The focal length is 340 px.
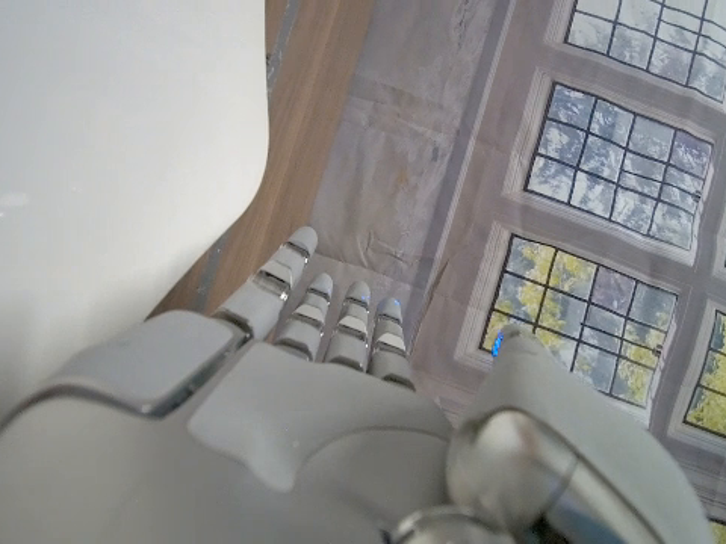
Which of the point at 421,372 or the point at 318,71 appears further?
the point at 421,372

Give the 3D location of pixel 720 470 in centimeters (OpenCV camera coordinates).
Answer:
(55.2, 28.4, 50.1)

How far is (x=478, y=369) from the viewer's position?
48.2 centimetres

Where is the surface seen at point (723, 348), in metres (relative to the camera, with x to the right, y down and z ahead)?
(0.560, 0.110, 0.509)

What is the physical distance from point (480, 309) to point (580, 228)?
0.624ft

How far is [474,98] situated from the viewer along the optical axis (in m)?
0.525

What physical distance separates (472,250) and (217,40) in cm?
41.9

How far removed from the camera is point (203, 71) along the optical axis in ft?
0.485

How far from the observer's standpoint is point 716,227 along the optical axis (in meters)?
0.525

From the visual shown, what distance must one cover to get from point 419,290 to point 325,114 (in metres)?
0.255

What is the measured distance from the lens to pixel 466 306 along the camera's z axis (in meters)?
0.489

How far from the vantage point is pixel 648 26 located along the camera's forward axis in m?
0.540

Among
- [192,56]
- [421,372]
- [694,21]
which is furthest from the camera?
[694,21]

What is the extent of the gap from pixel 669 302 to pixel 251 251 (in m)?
0.606

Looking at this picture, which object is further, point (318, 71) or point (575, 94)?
point (575, 94)

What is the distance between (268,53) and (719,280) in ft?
2.293

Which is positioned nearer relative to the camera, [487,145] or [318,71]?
[318,71]

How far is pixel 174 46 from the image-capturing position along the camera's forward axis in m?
0.130

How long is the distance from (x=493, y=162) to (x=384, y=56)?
23.3 centimetres

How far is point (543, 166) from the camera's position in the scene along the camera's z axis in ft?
1.674

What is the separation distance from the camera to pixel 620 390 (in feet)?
1.606

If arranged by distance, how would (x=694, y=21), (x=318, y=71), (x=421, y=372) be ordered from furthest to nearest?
(x=694, y=21), (x=421, y=372), (x=318, y=71)

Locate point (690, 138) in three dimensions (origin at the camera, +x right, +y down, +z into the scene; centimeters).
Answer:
(51.7, -19.4, 53.0)
